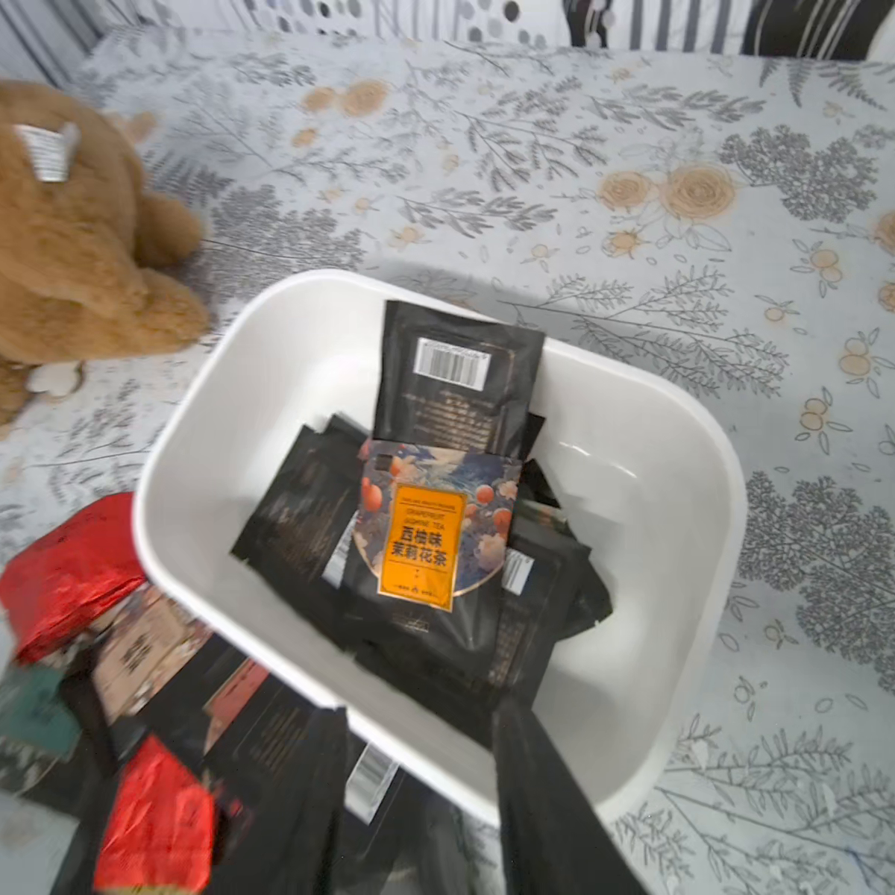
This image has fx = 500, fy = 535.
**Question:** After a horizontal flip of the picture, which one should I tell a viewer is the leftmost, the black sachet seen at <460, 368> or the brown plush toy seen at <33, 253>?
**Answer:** The black sachet

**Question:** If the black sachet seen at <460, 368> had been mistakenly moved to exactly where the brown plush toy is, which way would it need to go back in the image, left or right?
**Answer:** Right

